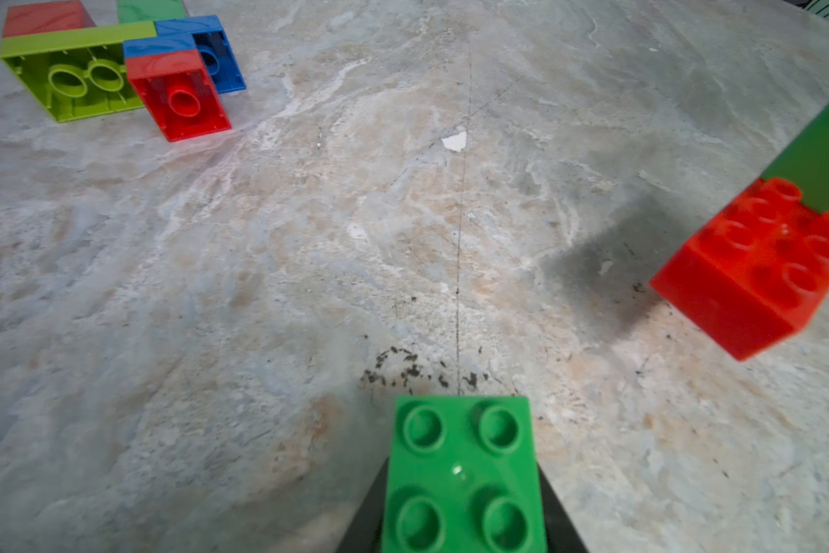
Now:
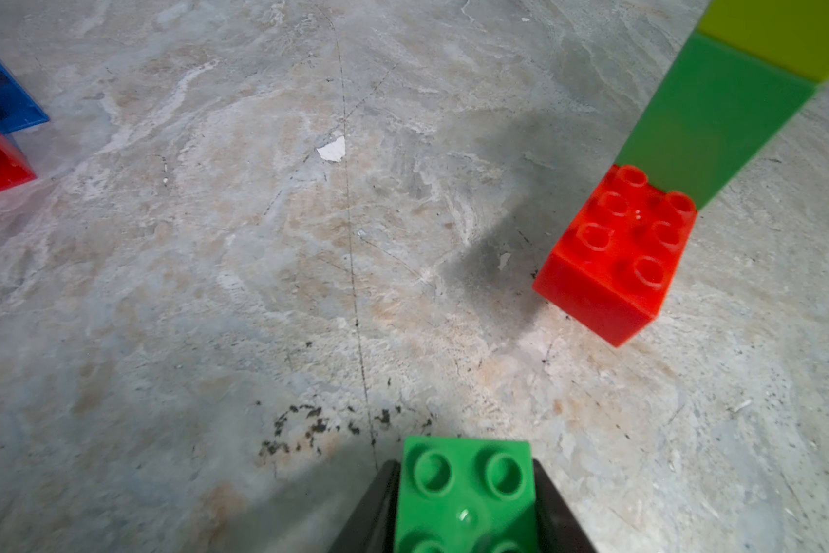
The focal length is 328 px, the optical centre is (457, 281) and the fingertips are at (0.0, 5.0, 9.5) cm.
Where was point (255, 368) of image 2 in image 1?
[367, 307]
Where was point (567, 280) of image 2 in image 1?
[694, 279]
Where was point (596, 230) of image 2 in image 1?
[739, 230]
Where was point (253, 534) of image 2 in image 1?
[347, 444]
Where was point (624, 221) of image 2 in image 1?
[769, 231]
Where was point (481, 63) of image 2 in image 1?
[603, 84]
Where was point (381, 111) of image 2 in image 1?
[501, 115]
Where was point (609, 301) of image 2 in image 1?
[743, 305]
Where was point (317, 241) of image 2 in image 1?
[432, 214]
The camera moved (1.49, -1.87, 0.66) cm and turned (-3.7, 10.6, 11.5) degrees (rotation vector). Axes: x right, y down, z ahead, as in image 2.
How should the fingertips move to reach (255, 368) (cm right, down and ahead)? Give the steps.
Same point in image 1: (367, 307)
Lens distortion: small
With the camera's turn undone = (367, 307) rotated by (3.7, -10.6, -11.5) degrees = (304, 312)
Parallax in y = 312 - 368 = -56 px
Pixels from centre = 312 - 281 = 31 px
Depth = (focal length * move down - pixels from centre * move ahead) / parallax = (328 * (-1.87) - 31 * 0.66) / (-56) = (-613.36 - 20.46) / (-56) = -633.82 / (-56) = 11.3 cm
Right of the camera ≈ -7.0 cm
Down from the camera ≈ 2.8 cm
From the fingertips = (right, down, depth) - fingertips = (-7.0, 2.8, 11.3) - (0.0, 5.0, 9.5) = (-7.0, -2.2, 1.8) cm
Between the fingers? no
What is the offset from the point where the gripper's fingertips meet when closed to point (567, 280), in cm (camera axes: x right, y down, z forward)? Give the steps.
Same point in image 1: (694, 279)
Lens distortion: small
With the camera's turn undone = (694, 279) rotated by (3.7, -10.6, -11.5) degrees = (607, 222)
Parallax in y = 222 - 280 = -58 px
Pixels from centre = 222 - 281 = -59 px
Depth = (focal length * move down - pixels from centre * move ahead) / parallax = (328 * (-1.87) - (-59) * 0.66) / (-58) = (-613.36 - (-38.94)) / (-58) = -574.42 / (-58) = 9.9 cm
Right of the camera = (x - centre x) * depth / focal length = (567 - 457) * 9.9 / 328 = 3.3 cm
Down from the camera = (y - centre y) * depth / focal length = (280 - 281) * 9.9 / 328 = 0.0 cm
From the fingertips = (right, down, depth) - fingertips = (3.3, 0.0, 9.9) - (0.0, 5.0, 9.5) = (3.3, -5.0, 0.4) cm
Between the fingers? no
